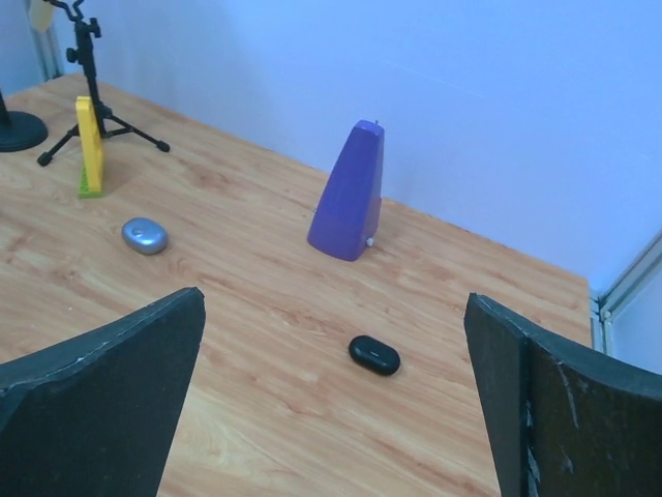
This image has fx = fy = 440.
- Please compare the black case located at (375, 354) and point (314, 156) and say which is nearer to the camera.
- the black case located at (375, 354)
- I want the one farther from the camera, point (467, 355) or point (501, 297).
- point (501, 297)
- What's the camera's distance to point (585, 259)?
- 74.4 cm
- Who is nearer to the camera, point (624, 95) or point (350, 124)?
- point (624, 95)
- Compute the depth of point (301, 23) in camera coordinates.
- 70.4 cm
